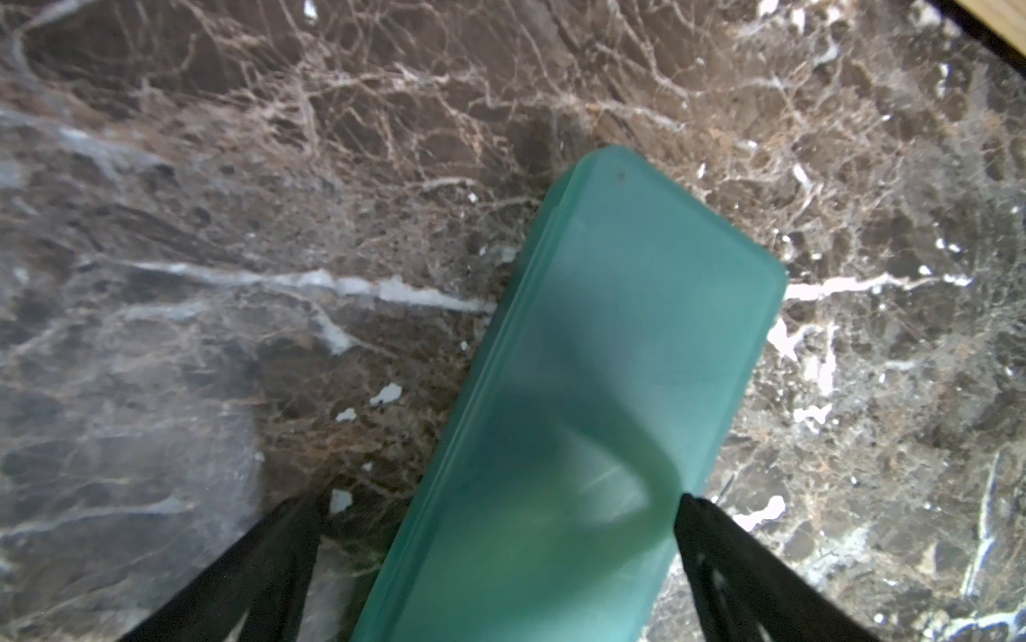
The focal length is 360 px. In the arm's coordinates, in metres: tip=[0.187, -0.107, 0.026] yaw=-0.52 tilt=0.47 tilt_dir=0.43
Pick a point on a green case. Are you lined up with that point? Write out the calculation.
Green case: at (532, 551)
Spot straight below the gripper: (505, 516)
Gap right in the picture ≈ 0.004 m
Gap up in the picture ≈ -0.002 m
Picture right, in the arm's axes = (cos(yaw), sin(yaw)) = (cos(-0.52), sin(-0.52)) = (0.868, -0.497)
Picture up, in the arm's axes = (-sin(yaw), cos(yaw)) = (0.497, 0.868)
Move = gap right * picture right + gap up * picture up = 0.004 * (0.868, -0.497) + (-0.002) * (0.497, 0.868) = (0.002, -0.004) m
New position = tip + move = (0.187, -0.107) + (0.002, -0.004) = (0.189, -0.111) m
Length of the move = sqrt(0.002^2 + (-0.004)^2) = 0.004 m
Lined up (within 0.02 m)? 0.004 < 0.02, so yes
